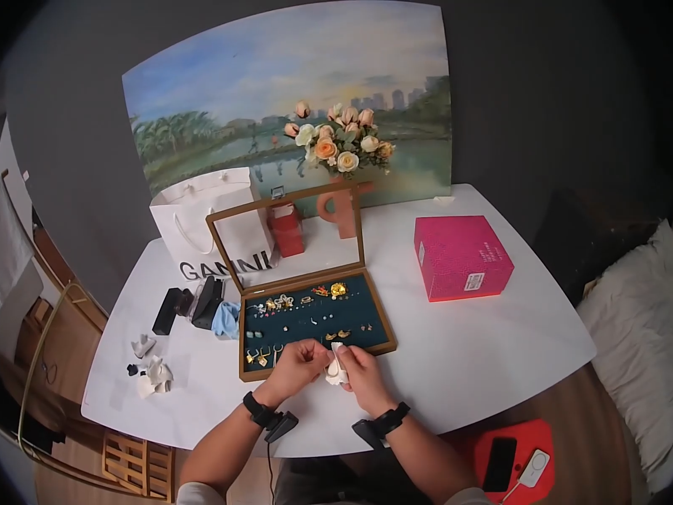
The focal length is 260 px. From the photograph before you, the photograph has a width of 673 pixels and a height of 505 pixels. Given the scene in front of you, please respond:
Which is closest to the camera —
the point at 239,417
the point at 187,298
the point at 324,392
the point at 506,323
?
the point at 239,417

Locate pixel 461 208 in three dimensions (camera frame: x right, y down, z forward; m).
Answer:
(0.470, -0.169, 0.881)

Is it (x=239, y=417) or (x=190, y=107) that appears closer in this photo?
(x=239, y=417)

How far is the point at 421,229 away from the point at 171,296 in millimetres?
806

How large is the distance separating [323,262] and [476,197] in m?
0.708

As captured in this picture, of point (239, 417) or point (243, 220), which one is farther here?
point (243, 220)

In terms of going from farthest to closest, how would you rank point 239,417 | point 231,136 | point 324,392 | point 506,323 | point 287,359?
1. point 231,136
2. point 506,323
3. point 324,392
4. point 287,359
5. point 239,417

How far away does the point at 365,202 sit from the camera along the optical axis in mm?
990

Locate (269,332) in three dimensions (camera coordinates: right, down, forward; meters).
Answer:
(-0.163, 0.192, 0.589)

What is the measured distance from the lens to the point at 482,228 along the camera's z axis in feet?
2.118

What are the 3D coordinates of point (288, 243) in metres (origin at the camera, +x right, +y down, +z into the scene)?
(-0.155, -0.030, 0.826)

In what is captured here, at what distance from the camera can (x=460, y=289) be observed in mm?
582

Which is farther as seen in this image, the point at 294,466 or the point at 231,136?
the point at 231,136

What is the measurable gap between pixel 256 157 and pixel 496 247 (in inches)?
32.06

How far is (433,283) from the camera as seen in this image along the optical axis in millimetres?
576

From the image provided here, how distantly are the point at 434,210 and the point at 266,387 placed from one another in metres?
0.818

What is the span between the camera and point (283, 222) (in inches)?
31.54

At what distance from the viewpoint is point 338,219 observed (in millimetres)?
834

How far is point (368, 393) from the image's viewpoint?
39.6 cm

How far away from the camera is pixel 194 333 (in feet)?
2.010

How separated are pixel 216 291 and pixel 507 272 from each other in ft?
2.630

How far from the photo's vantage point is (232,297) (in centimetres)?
68.7

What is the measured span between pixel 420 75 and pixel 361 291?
77.7 cm
